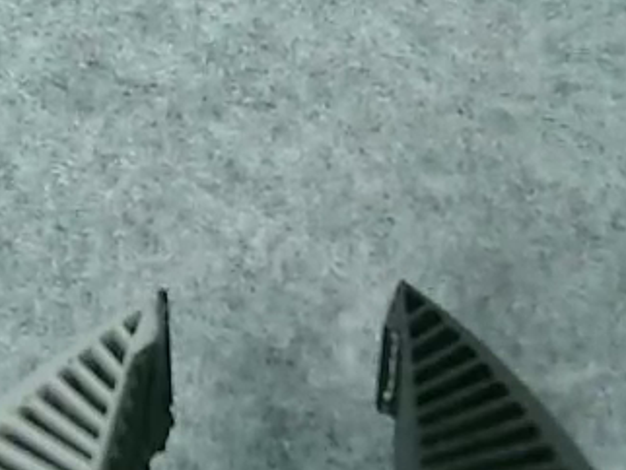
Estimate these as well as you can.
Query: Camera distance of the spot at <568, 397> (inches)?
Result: approx. 7.0 inches
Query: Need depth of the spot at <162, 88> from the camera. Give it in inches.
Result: approx. 7.1 inches
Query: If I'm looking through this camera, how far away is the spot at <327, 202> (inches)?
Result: approx. 7.1 inches
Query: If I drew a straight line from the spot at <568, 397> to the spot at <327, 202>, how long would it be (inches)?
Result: approx. 2.4 inches
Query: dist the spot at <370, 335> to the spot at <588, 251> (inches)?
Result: approx. 2.0 inches
